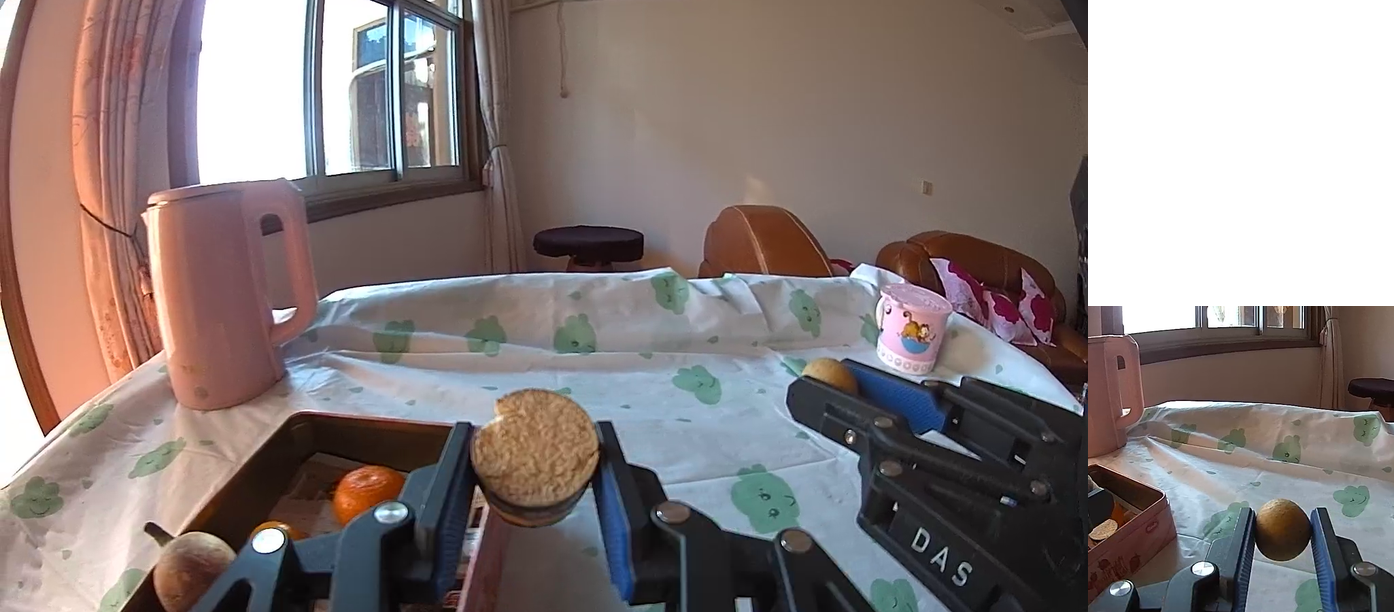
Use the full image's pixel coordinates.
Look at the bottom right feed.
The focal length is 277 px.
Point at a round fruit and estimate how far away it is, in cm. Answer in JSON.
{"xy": [1283, 529], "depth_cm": 10.6}
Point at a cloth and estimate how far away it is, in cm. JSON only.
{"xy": [1390, 495], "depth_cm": 32.6}
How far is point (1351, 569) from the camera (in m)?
0.077
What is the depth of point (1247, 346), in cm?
167.5
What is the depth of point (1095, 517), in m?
0.118
